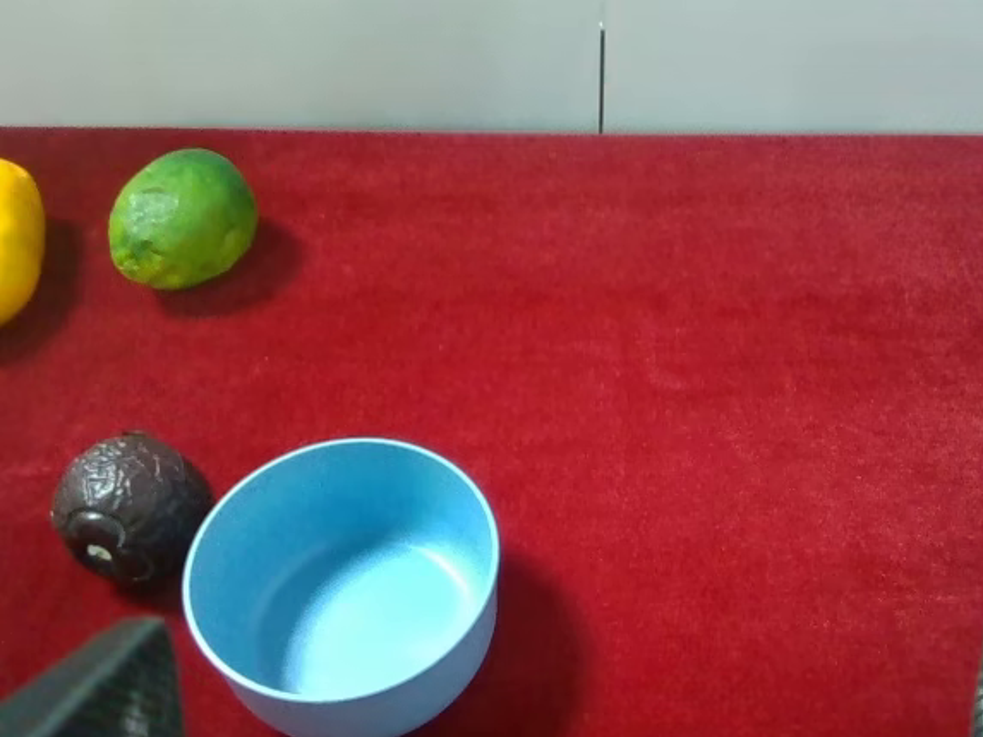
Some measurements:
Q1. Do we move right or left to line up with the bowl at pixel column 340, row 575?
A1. Left.

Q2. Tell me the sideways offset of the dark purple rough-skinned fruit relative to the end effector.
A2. Left: 15.7 centimeters.

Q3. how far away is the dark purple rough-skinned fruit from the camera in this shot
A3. About 40.7 centimeters.

